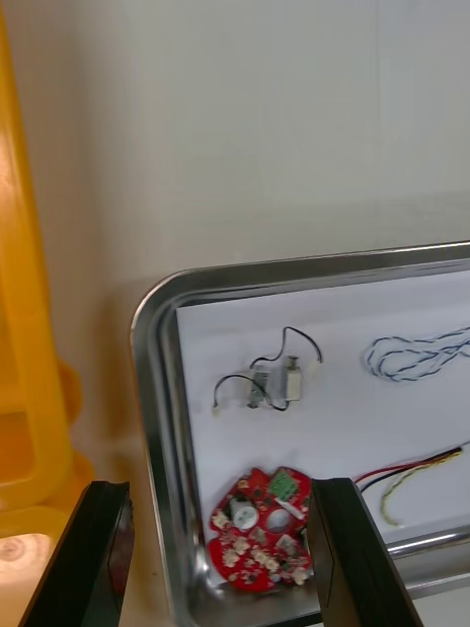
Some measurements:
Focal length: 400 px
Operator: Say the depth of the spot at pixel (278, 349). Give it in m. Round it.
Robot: 0.26
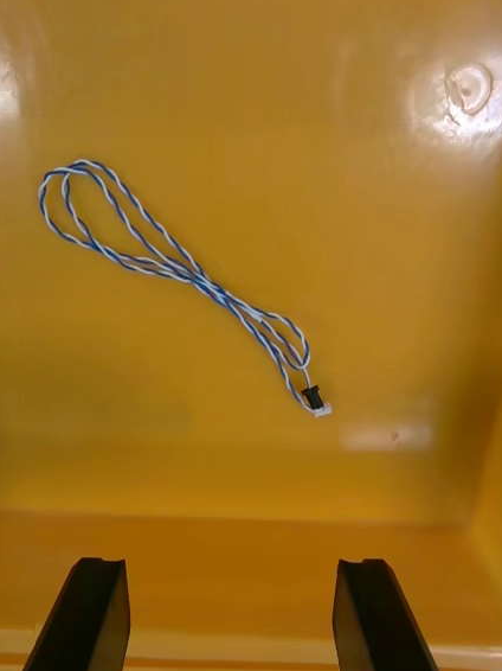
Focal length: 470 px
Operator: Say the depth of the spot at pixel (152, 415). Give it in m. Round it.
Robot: 0.23
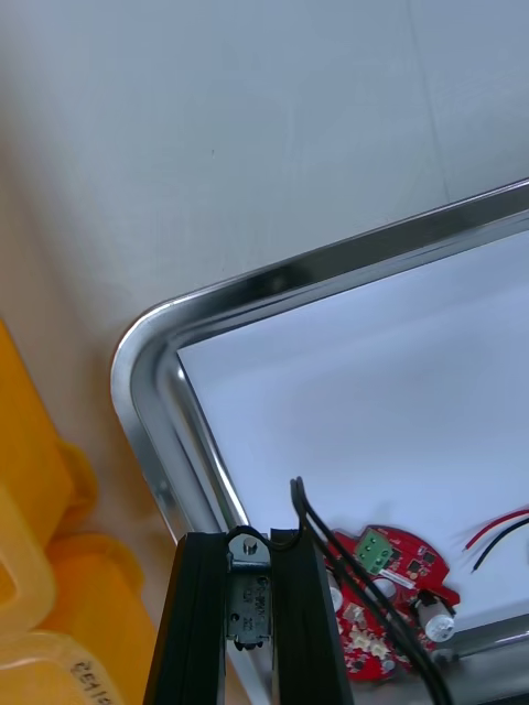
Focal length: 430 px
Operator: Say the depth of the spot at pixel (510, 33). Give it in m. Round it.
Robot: 0.17
